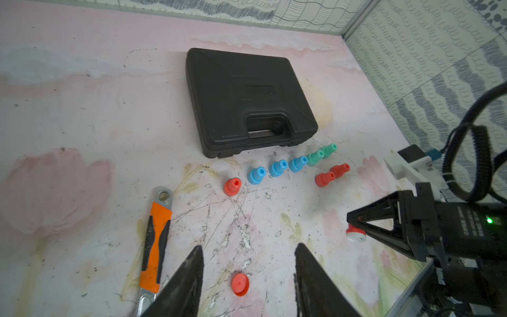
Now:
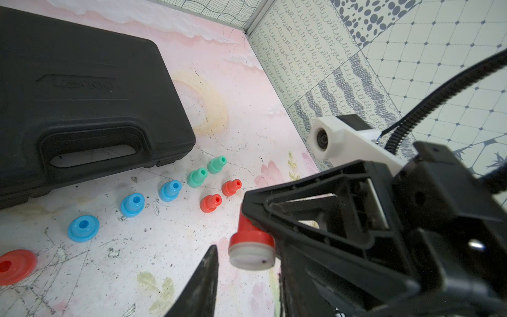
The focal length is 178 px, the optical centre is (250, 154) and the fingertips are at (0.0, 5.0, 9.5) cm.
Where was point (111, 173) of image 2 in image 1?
[266, 146]
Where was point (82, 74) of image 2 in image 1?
[258, 84]
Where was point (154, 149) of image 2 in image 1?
[295, 132]
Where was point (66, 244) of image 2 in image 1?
[247, 183]
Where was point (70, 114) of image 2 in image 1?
[256, 107]
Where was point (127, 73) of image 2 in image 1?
[277, 82]
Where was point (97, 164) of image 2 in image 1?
[262, 138]
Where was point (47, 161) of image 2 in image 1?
[245, 133]
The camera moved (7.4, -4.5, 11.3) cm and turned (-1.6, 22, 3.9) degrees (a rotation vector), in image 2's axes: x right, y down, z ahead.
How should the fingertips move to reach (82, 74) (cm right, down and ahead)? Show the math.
Match in image 1: (258, 84)
Lens distortion: small
With the camera's turn undone = (258, 84) rotated by (1.6, -22, -3.9) degrees = (181, 75)
Shift in x = 181 - 82 = 99 px
Pixels from centre = 181 - 250 = -69 px
Depth = (focal length * move right - pixels from centre * move ahead) / shift = (178 * 7.4 - (-69) * 11.3) / 99 = (1317.2 - (-779.7)) / 99 = 2096.9 / 99 = 21.2 cm
Right of the camera ≈ -20.0 cm
Down from the camera ≈ -8.9 cm
From the fingertips = (right, down, depth) - fingertips = (-20.0, -8.9, 21.2) - (0.0, 5.0, 9.5) = (-20.0, -13.9, 11.7) cm
Between the fingers? no
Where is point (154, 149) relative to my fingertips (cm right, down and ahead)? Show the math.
Match in image 1: (295, 132)
Lens distortion: small
With the camera's turn undone = (295, 132) rotated by (1.6, -22, -3.9) degrees = (224, 127)
Shift in x = 224 - 154 = 70 px
Pixels from centre = 224 - 250 = -26 px
Depth = (focal length * move right - pixels from centre * move ahead) / shift = (178 * 7.4 - (-26) * 11.3) / 70 = (1317.2 - (-293.8)) / 70 = 1611 / 70 = 23.0 cm
Right of the camera = (x - centre x) * depth / focal length = (154 - 250) * 23.0 / 178 = -12.4 cm
Down from the camera = (y - centre y) * depth / focal length = (149 - 154) * 23.0 / 178 = -0.6 cm
From the fingertips = (right, down, depth) - fingertips = (-12.4, -0.6, 23.0) - (0.0, 5.0, 9.5) = (-12.4, -5.6, 13.5) cm
Between the fingers? no
